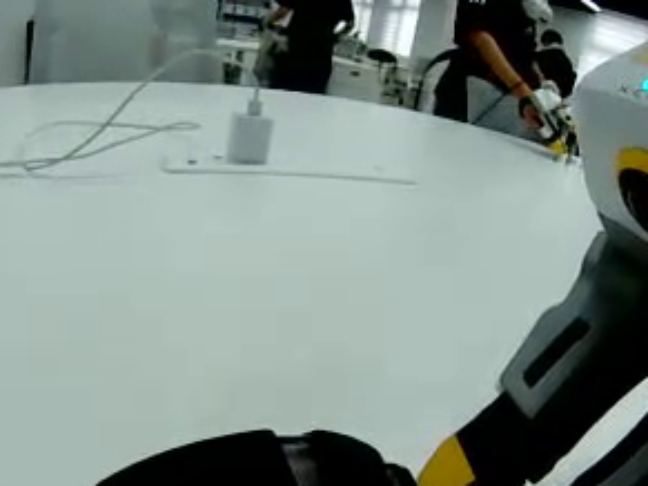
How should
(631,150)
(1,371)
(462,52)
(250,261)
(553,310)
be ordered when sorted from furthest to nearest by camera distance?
1. (462,52)
2. (250,261)
3. (1,371)
4. (553,310)
5. (631,150)

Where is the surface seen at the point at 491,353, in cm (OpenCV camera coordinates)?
(10.6, 6.6, 27.8)

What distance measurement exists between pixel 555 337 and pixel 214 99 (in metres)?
0.824

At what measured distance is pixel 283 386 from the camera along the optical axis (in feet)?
0.697

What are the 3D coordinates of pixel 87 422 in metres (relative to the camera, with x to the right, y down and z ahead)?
(-0.095, 0.071, 0.163)

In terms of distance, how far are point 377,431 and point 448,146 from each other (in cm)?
78.7

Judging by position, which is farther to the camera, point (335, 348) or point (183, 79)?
point (183, 79)

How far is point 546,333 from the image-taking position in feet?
0.468

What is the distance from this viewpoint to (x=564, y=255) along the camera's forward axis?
48.8 cm

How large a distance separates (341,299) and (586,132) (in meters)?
0.210

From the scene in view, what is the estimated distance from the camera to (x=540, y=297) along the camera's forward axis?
0.369 meters

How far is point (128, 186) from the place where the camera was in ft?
1.284

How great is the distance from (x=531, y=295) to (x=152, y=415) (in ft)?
1.036

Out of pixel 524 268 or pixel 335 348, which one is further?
pixel 524 268

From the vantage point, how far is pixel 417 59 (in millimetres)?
5644

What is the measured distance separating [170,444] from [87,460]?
1.33 inches

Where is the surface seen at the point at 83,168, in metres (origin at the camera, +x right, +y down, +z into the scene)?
(-0.230, -0.080, 0.415)

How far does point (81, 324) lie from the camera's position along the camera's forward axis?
21.7 cm

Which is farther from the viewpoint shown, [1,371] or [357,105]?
[357,105]

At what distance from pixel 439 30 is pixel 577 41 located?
72.09 inches

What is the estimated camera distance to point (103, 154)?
460 millimetres

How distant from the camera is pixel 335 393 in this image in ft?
0.709

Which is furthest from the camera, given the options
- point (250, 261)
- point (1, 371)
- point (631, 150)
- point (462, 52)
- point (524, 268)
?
point (462, 52)
